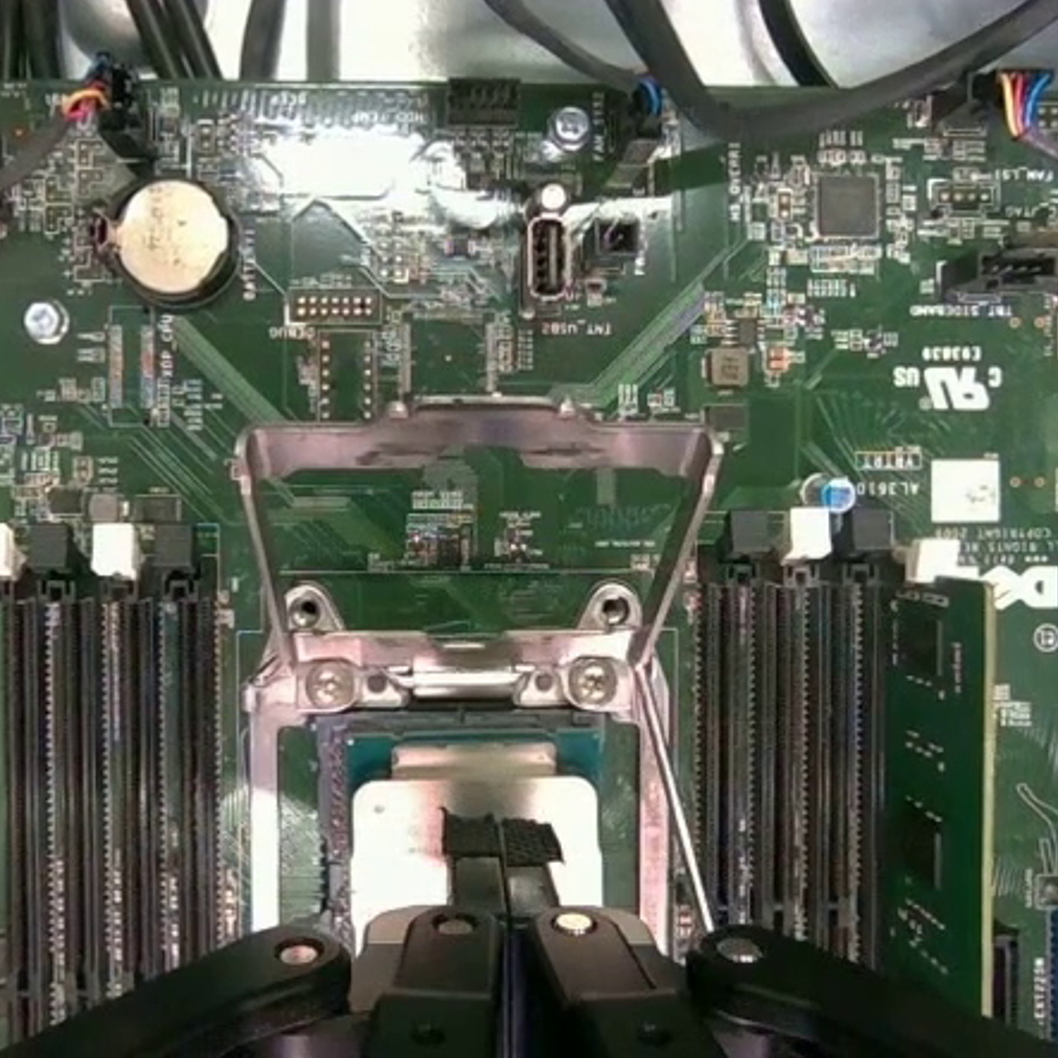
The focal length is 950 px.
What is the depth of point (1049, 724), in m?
0.178
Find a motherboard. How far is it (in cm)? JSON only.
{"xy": [428, 431], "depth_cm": 17.3}
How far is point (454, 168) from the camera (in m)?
0.175
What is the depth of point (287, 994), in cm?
9.2
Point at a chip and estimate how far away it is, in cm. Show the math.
Location: (846, 197)
Endpoints: (849, 175), (849, 237)
Span in the image = 237 - 175 = 62 px
Physical span ≈ 1.2 cm
Depth = focal length · physical span / span in the image = 950 · 1.2 / 62 = 18.4 cm
